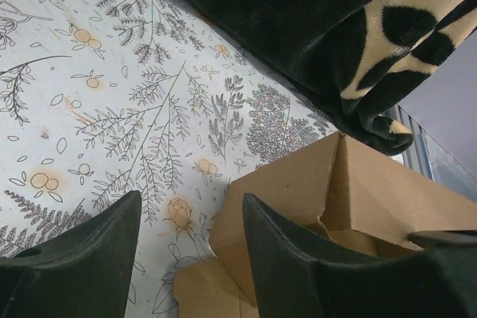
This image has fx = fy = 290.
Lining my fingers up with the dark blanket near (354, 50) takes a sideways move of 6.1 in to the right.
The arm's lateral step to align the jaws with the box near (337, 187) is 2.8 in to the right.
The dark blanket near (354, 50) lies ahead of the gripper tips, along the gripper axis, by 7.0 in.
